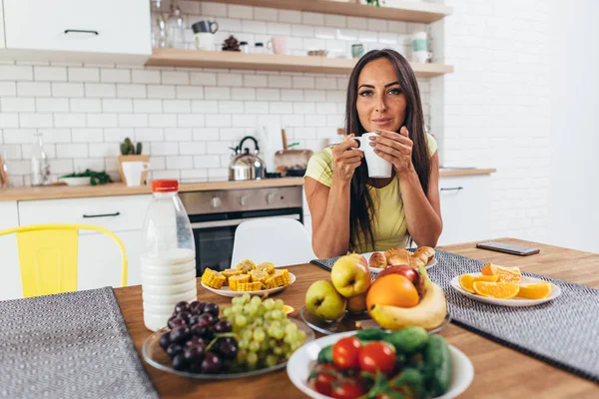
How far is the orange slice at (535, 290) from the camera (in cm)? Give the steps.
Edges: (518, 290), (552, 290)
Real size ≈ 7.3 cm
Apparent size = 552 − 518 = 34 px
Focal length ≈ 490 px
Distance from the camera = focal length × real size ÷ apparent size = 490 × 7.3 ÷ 34 = 105.2 cm
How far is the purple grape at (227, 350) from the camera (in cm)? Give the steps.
Edges: (218, 350), (237, 350)
Real size ≈ 2.9 cm
Apparent size = 237 − 218 = 19 px
Distance from the camera = focal length × real size ÷ apparent size = 490 × 2.9 ÷ 19 = 74.8 cm
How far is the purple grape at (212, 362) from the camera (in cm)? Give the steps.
Edges: (200, 365), (222, 365)
Real size ≈ 3.2 cm
Apparent size = 222 − 200 = 22 px
Distance from the camera = focal length × real size ÷ apparent size = 490 × 3.2 ÷ 22 = 71.3 cm
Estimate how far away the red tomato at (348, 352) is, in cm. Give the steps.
Edges: (346, 336), (346, 369)
Real size ≈ 4.4 cm
Apparent size = 369 − 336 = 33 px
Distance from the camera = focal length × real size ÷ apparent size = 490 × 4.4 ÷ 33 = 65.3 cm
